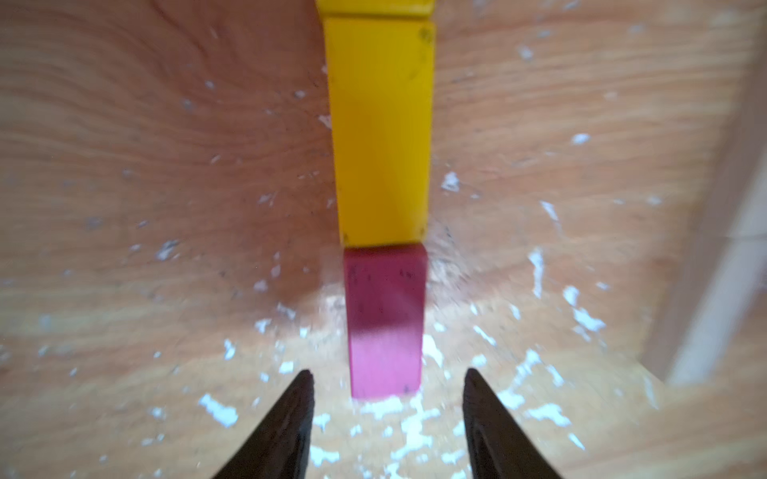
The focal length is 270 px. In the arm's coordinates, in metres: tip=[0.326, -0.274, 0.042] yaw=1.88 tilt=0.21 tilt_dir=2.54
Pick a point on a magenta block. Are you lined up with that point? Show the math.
Magenta block: pixel (383, 319)
Spot straight below the gripper: (384, 362)
Gap right in the image ≈ 0.000 m
Gap up in the image ≈ 0.019 m
Image right, in the arm's axes = (cos(yaw), sin(yaw)) = (cos(1.88), sin(1.88)) = (-0.304, 0.953)
Image up, in the arm's axes = (-sin(yaw), cos(yaw)) = (-0.953, -0.304)
Move = gap right × image right + gap up × image up = 0.000 × (-0.304, 0.953) + 0.019 × (-0.953, -0.304) = (-0.018, -0.006) m
New position = tip + move = (0.326, -0.274) + (-0.018, -0.006) = (0.308, -0.280) m
Distance to move = √((-0.018)² + (-0.006)²) = 0.019 m
Lined up (within 0.02 m)? 0.019 < 0.02, so yes
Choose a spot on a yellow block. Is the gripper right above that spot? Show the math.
Yellow block: pixel (382, 132)
Spot straight below the gripper: (384, 362)
Gap right in the image ≈ 0.001 m
Gap up in the image ≈ 0.078 m
Image right, in the arm's axes = (cos(yaw), sin(yaw)) = (cos(1.88), sin(1.88)) = (-0.304, 0.953)
Image up, in the arm's axes = (-sin(yaw), cos(yaw)) = (-0.953, -0.304)
Move = gap right × image right + gap up × image up = 0.001 × (-0.304, 0.953) + 0.078 × (-0.953, -0.304) = (-0.075, -0.023) m
New position = tip + move = (0.326, -0.274) + (-0.075, -0.023) = (0.251, -0.297) m
Distance to move = √((-0.075)² + (-0.023)²) = 0.078 m
Lined up (within 0.02 m)? 0.078 ≥ 0.02, so no
